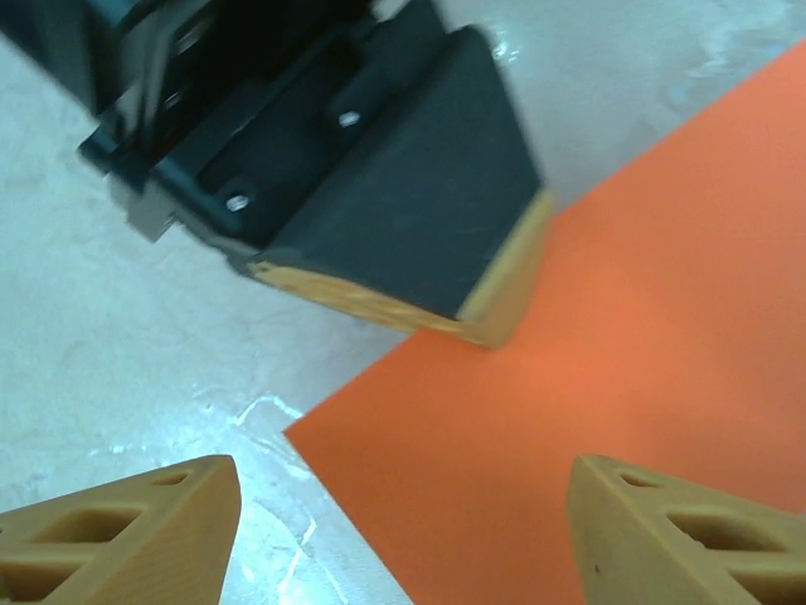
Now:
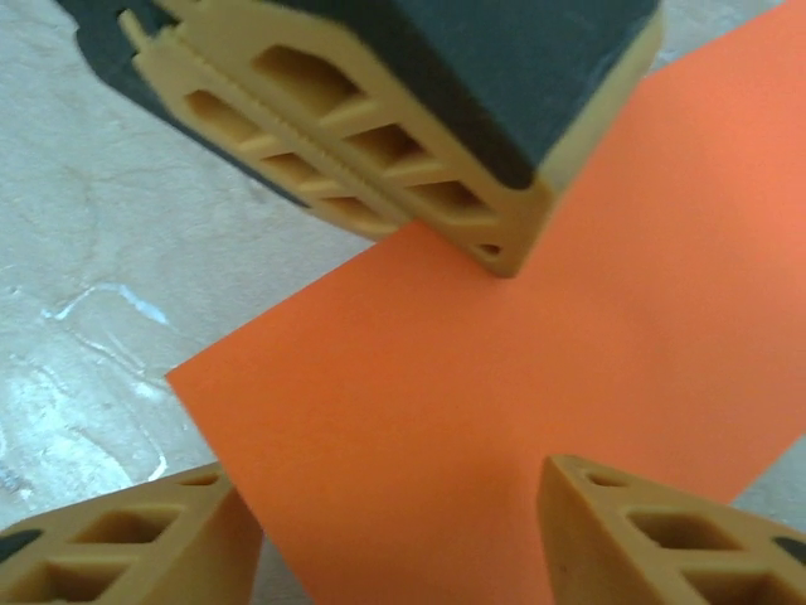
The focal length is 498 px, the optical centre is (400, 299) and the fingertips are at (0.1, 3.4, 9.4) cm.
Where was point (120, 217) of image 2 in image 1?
[270, 347]
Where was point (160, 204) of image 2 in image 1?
[295, 335]
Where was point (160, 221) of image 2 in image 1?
[296, 347]
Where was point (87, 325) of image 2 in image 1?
[256, 427]
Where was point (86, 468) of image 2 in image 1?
[264, 528]
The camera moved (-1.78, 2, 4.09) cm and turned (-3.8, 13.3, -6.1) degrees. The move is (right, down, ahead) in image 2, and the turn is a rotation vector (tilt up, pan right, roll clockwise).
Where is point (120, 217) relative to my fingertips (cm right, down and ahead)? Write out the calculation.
Match in image 1: (270, 347)
Lens distortion: small
With the camera's turn undone = (270, 347) rotated by (3.8, -13.3, 6.1) degrees = (134, 295)
Disparity in y = 295 − 217 = 78 px
Pixels from centre = 295 − 299 = -4 px
Depth = (focal length × move down − pixels from centre × move ahead) ÷ disparity = (498 × 2 − (-4) × 4.09) ÷ 78 = (996 − (-16.36)) ÷ 78 = 1012.36 ÷ 78 = 13.0 cm
Right of the camera = (x − centre x) × depth ÷ focal length = (120 − 400) × 13.0 ÷ 498 = -7.3 cm
Down from the camera = (y − centre y) × depth ÷ focal length = (217 − 299) × 13.0 ÷ 498 = -2.1 cm
From the fingertips = (right, down, depth) − fingertips = (-7.3, -2.1, 13.0) − (0.1, 3.4, 9.4) = (-7.4, -5.5, 3.6) cm
Would the fingertips close on that exact spot? no
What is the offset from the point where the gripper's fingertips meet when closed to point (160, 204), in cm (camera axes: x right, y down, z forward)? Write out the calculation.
Match in image 1: (295, 335)
Lens distortion: small
With the camera's turn undone = (295, 335) rotated by (3.8, -13.3, 6.1) degrees = (164, 285)
Disparity in y = 285 − 204 = 81 px
Pixels from centre = 285 − 299 = -14 px
Depth = (focal length × move down − pixels from centre × move ahead) ÷ disparity = (498 × 2 − (-14) × 4.09) ÷ 81 = (996 − (-57.26)) ÷ 81 = 1053.26 ÷ 81 = 13.0 cm
Right of the camera = (x − centre x) × depth ÷ focal length = (160 − 400) × 13.0 ÷ 498 = -6.3 cm
Down from the camera = (y − centre y) × depth ÷ focal length = (204 − 299) × 13.0 ÷ 498 = -2.5 cm
From the fingertips = (right, down, depth) − fingertips = (-6.3, -2.5, 13.0) − (0.1, 3.4, 9.4) = (-6.4, -5.9, 3.6) cm
Would the fingertips close on that exact spot? no
